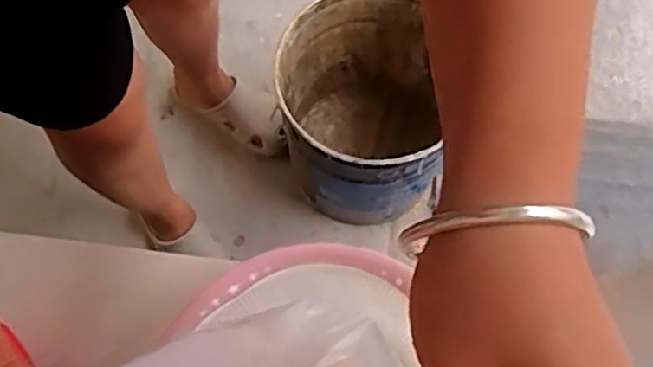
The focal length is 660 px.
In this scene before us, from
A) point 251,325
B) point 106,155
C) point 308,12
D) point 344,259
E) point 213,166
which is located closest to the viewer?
point 251,325

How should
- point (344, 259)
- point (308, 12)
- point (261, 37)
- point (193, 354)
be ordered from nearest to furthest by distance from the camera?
point (193, 354) → point (344, 259) → point (308, 12) → point (261, 37)

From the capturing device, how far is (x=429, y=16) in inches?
11.41

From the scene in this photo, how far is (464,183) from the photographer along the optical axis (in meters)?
0.220

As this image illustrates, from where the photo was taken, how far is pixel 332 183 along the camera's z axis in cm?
105.2

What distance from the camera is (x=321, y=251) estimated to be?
56.5 cm

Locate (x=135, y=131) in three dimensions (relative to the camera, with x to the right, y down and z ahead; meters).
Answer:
(-0.245, -0.067, 0.832)

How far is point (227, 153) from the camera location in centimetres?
127.1

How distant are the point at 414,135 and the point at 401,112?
0.052 m

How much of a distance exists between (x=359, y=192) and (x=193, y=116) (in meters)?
0.418

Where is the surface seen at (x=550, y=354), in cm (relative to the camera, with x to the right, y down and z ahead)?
(6.4, 4.9, 19.1)

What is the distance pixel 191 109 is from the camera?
1.284m

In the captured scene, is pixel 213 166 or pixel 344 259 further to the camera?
pixel 213 166

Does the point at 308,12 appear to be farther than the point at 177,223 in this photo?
No

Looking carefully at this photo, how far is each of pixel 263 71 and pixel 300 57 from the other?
1.003 ft

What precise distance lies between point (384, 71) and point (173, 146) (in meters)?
0.431

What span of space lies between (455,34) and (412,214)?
978 mm

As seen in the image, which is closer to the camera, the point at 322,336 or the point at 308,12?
the point at 322,336

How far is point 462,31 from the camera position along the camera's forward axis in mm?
249

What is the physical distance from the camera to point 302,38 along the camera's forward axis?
1.046 m

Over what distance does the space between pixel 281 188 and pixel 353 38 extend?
31.9 cm

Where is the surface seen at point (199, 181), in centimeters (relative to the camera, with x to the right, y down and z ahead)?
(-24.2, -0.4, 124.0)

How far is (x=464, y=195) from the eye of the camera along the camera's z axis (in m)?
0.218
